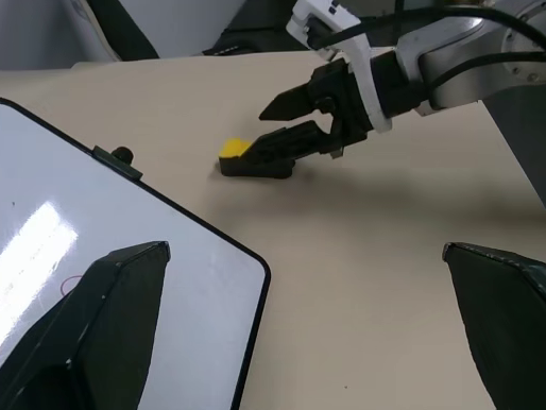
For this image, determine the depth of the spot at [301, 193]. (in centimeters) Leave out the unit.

40.2

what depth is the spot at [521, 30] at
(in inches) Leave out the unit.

10.5

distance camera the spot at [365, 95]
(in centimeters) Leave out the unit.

32.3

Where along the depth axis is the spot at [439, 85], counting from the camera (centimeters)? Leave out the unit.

30.7

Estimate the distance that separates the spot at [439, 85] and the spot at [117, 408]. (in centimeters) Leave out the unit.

30.6

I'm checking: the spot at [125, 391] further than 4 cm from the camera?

yes

